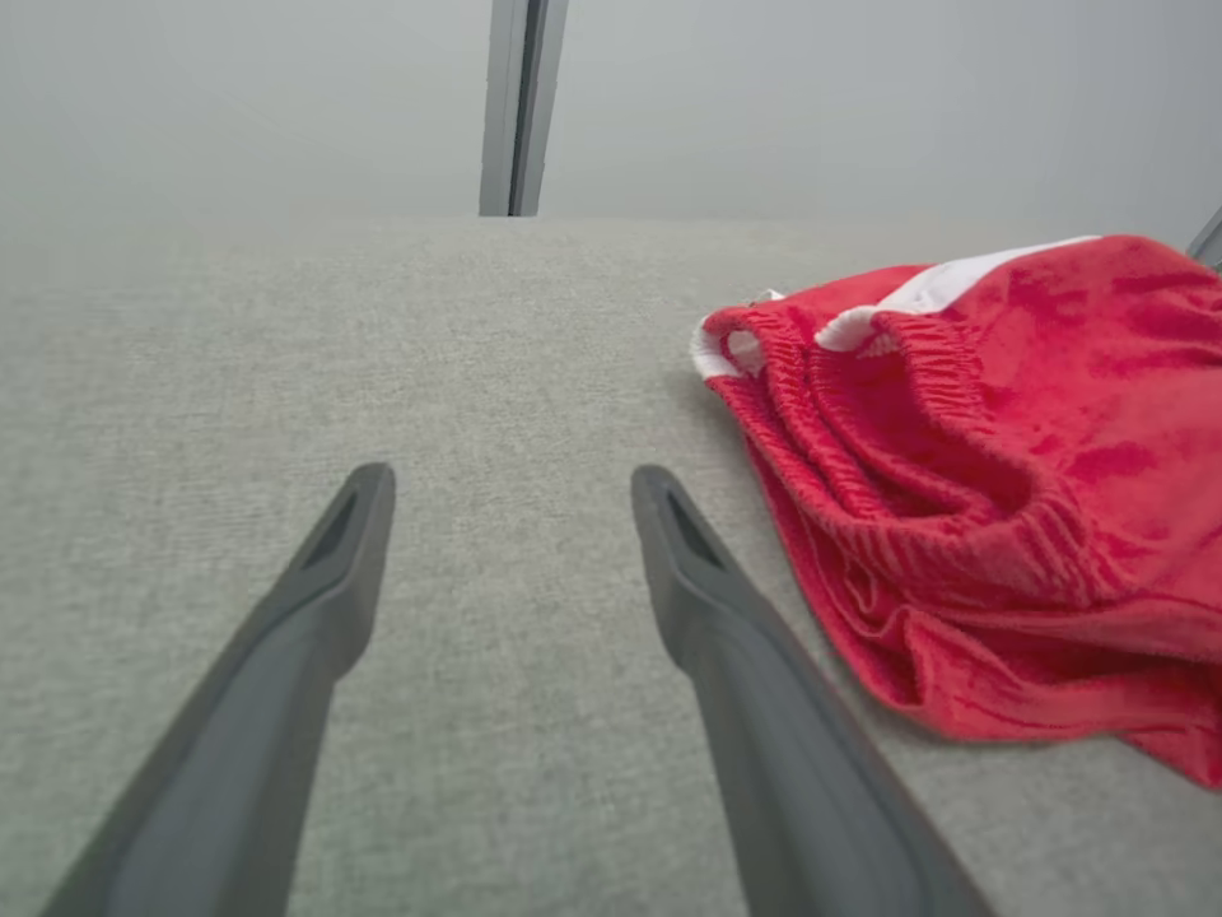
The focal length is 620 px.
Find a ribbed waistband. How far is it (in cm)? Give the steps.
Location: (942, 420)
Endpoints: (820, 526), (984, 407)
Size in the image = sqrt((984 - 820)^2 + (526 - 407)^2) = 203 px
True size ≈ 5.2 cm
Distance from the camera = focal length * true size / size in the image = 620 * 5.2 / 203 = 15.9 cm
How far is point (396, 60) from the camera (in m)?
0.514
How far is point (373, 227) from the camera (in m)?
0.279
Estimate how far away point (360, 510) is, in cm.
9.0
